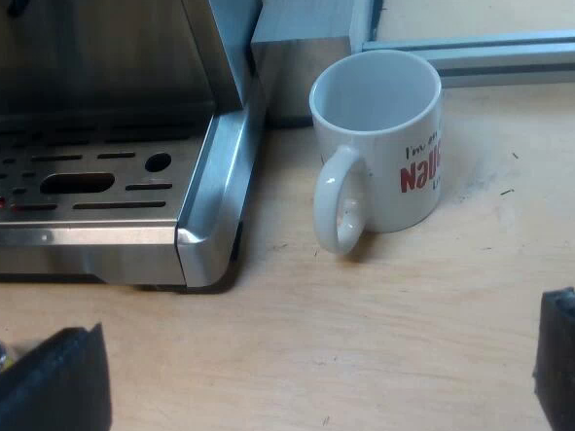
Q1. how far away is the mug located at column 404, row 169 from the camera in this shot
A1. approx. 36.6 centimeters

Q2. Calculate the distance from pixel column 195, row 172 to the mug located at column 404, row 169.
A2. approx. 14.1 centimeters

Q3. Which has more distance from the camera: pixel column 461, row 143 or pixel column 339, row 223?
A3. pixel column 461, row 143

Q4. how far apart pixel column 245, row 326 and pixel column 217, row 203
A4. approx. 8.2 centimeters

